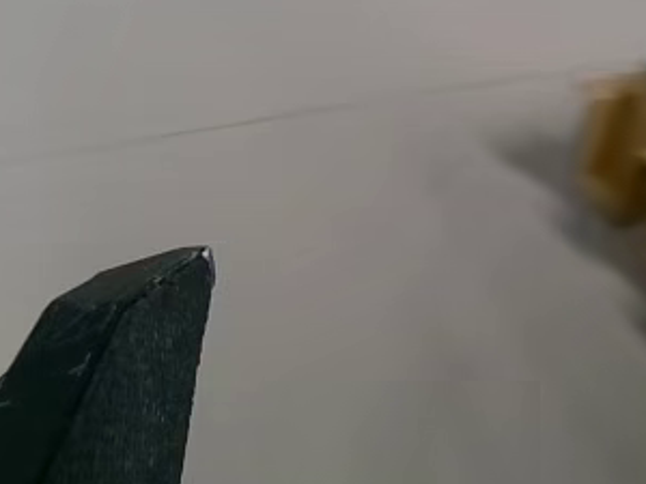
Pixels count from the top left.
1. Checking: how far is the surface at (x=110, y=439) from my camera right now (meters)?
0.073 meters
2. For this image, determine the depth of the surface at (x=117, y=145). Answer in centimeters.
27.5 centimeters
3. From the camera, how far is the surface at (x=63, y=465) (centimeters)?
6.5 centimeters
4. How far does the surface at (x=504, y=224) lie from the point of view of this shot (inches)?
10.2 inches
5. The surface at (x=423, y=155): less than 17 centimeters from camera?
No
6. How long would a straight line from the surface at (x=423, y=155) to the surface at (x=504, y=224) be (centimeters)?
4.0 centimeters
